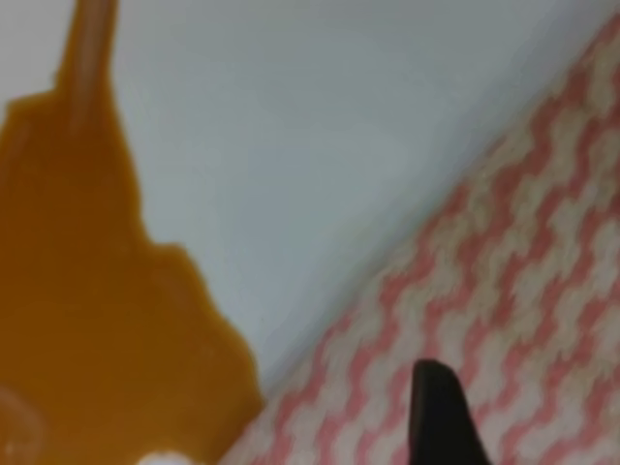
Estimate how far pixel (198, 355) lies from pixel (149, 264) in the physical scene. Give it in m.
approx 0.037m
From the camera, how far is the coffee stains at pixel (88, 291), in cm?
Maybe 21.2cm.
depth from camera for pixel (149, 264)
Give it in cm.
It's roughly 21.1cm from the lens.
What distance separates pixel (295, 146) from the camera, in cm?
20.6cm, roughly.
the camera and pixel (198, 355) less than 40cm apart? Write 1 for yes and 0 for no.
1
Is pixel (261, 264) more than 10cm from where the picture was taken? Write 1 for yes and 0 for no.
1
